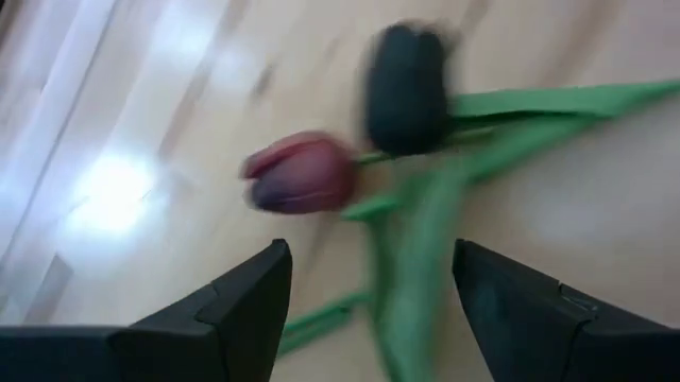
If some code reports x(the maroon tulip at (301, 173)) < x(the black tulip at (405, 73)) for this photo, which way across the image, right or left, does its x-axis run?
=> right
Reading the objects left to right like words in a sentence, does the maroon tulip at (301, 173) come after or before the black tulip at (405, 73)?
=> before
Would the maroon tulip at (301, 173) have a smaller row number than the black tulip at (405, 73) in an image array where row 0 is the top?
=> no
